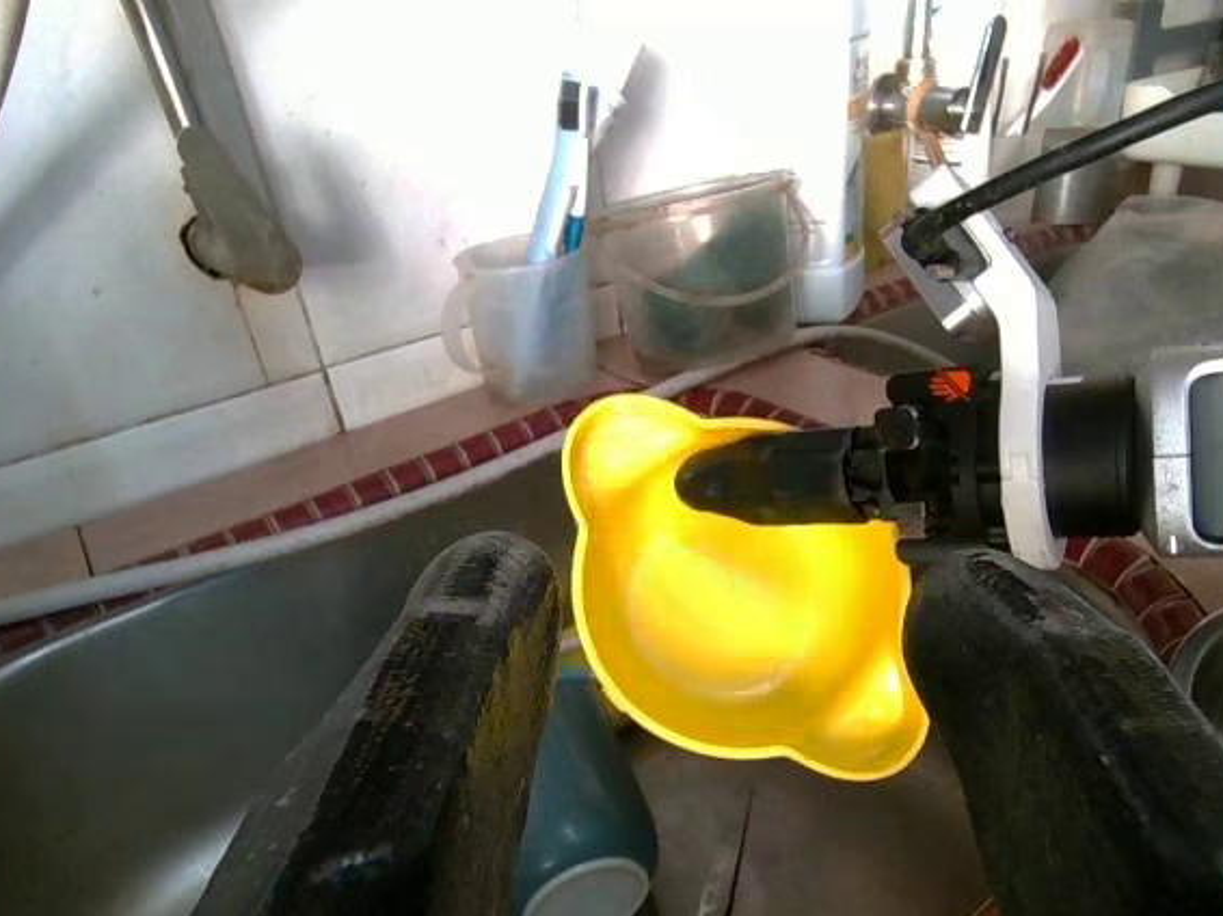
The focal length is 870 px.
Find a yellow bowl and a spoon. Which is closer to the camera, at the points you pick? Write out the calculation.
Yellow bowl: at (740, 638), depth ≈ 30.3 cm
Spoon: at (716, 906), depth ≈ 38.5 cm
Comparison: 30.3 < 38.5
Answer: yellow bowl
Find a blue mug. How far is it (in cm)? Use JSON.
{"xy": [586, 858], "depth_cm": 35.1}
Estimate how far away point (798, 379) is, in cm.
49.0
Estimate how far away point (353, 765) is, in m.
0.062
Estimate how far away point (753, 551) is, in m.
0.310
